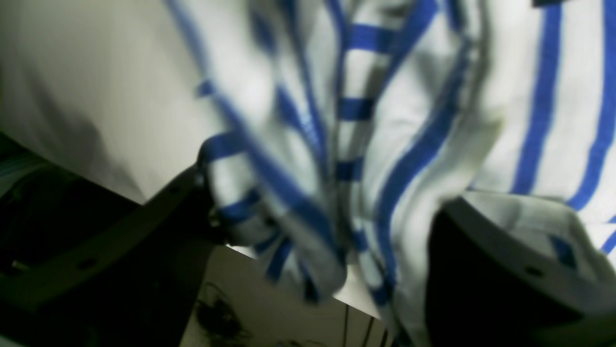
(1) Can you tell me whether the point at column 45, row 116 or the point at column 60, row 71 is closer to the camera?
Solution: the point at column 60, row 71
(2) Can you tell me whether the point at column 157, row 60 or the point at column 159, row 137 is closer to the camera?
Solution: the point at column 157, row 60
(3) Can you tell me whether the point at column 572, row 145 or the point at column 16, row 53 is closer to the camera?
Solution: the point at column 572, row 145
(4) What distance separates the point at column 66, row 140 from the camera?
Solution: approx. 36.7 cm
